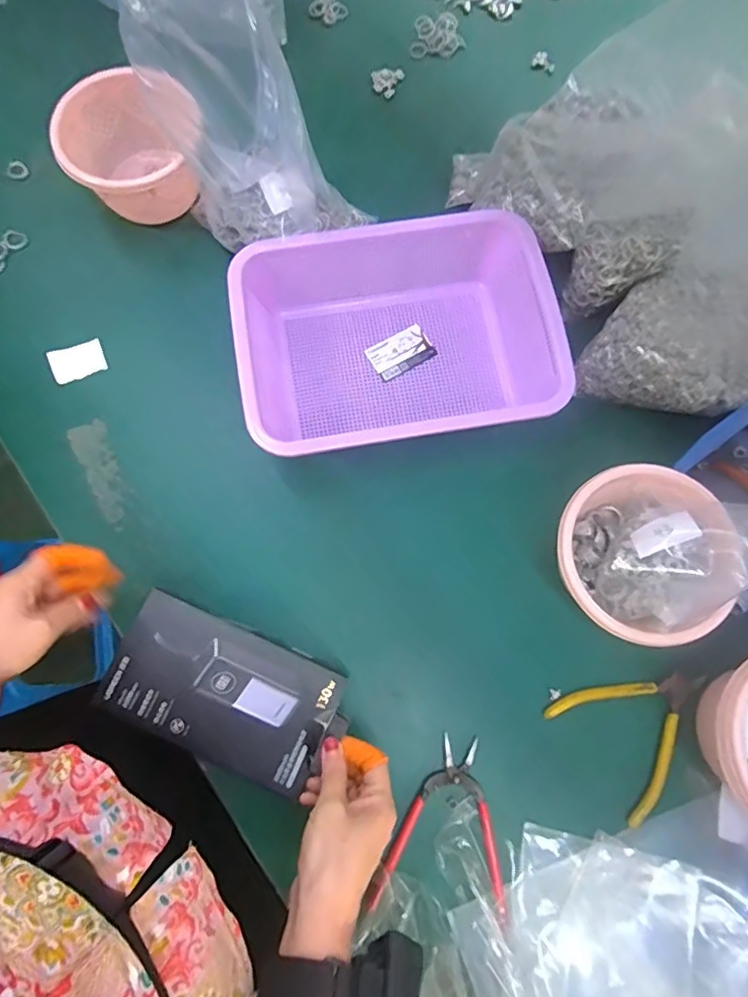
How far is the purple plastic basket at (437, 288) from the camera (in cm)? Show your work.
Edge pixels: (235, 357), (559, 305)
Physical size across the line of sight: about 33.2 cm
Apparent size = sqrt((559 - 235)^2 + (357 - 305)^2) = 328 px
Focal length: about 540 px
Distance from the camera = focal length * physical size / apparent size = 540 * 33.2 / 328 = 54.7 cm
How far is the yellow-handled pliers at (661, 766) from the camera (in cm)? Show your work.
Edge pixels: (703, 677), (630, 828)
Physical size across the line of sight: about 15.5 cm
Apparent size = sqrt((703 - 630)^2 + (828 - 677)^2) = 168 px
Distance from the camera = focal length * physical size / apparent size = 540 * 15.5 / 168 = 49.8 cm
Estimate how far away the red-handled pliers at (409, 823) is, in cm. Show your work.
Edge pixels: (475, 738), (361, 919)
Physical size across the line of sight: about 18.8 cm
Apparent size = sqrt((475 - 361)^2 + (919 - 738)^2) = 214 px
Distance from the camera = focal length * physical size / apparent size = 540 * 18.8 / 214 = 47.4 cm
